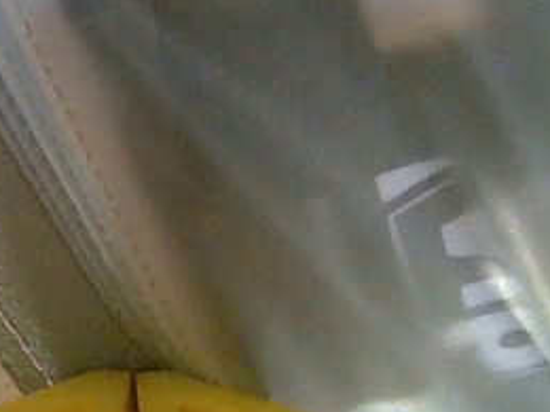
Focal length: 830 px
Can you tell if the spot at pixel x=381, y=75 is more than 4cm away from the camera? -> yes
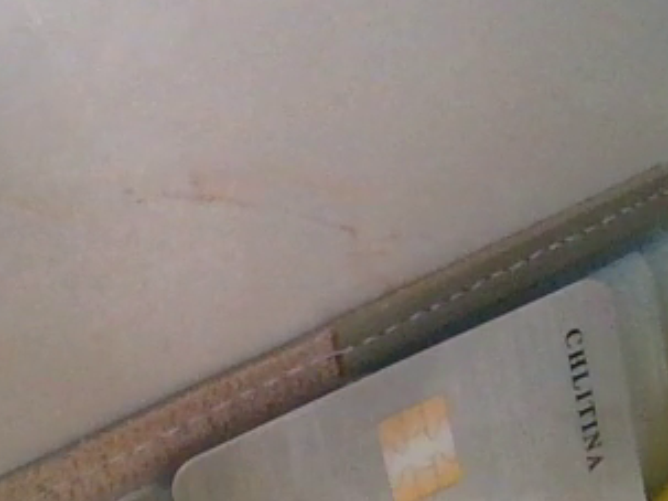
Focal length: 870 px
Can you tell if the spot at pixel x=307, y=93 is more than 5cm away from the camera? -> yes
